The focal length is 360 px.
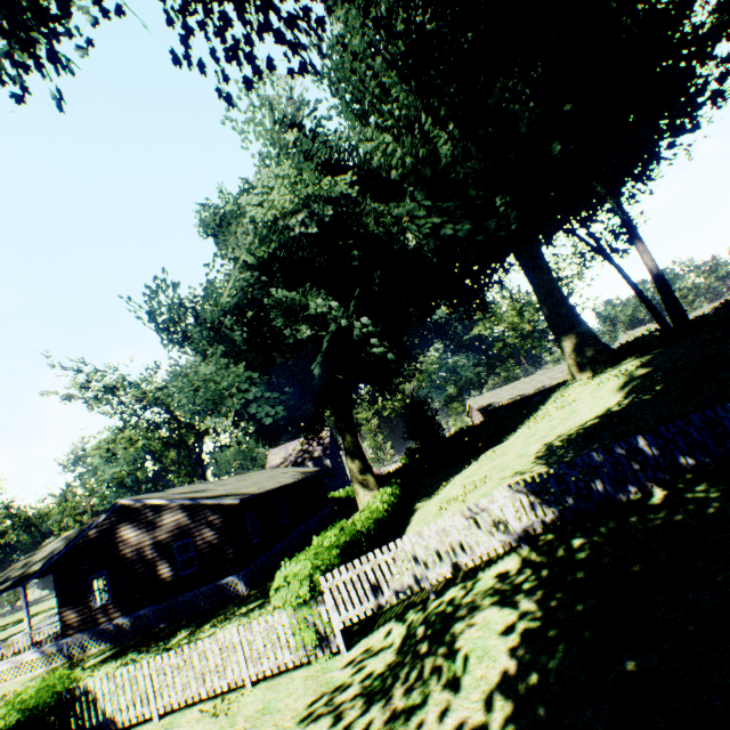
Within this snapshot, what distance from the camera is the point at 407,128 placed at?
55.4 feet

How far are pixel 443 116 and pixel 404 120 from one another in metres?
2.53

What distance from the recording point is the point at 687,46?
12180 millimetres

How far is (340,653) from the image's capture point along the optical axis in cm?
888

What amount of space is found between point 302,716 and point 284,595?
2.55 meters

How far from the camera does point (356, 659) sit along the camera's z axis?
27.2ft

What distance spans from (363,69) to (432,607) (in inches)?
806

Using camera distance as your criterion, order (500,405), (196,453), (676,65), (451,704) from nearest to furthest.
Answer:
(451,704)
(676,65)
(196,453)
(500,405)

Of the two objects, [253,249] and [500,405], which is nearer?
[253,249]

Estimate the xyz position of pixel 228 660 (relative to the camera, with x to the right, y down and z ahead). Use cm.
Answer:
(-338, 734, 905)

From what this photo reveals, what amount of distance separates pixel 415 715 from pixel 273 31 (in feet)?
35.6

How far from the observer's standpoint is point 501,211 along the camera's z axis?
1708 cm

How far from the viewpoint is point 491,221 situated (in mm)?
18250

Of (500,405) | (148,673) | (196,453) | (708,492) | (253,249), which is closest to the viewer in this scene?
(708,492)

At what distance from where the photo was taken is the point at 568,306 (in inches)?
903

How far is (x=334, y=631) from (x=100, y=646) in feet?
59.8

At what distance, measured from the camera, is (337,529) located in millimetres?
13219

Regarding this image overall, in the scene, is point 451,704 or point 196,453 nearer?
point 451,704

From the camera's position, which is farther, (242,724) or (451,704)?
(242,724)

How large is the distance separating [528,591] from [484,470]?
9.82 meters

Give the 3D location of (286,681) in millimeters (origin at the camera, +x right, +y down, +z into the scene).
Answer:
(-1831, 7419, 8555)

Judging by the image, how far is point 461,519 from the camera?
29.5 ft

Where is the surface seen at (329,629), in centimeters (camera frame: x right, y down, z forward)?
(-87, 642, 888)
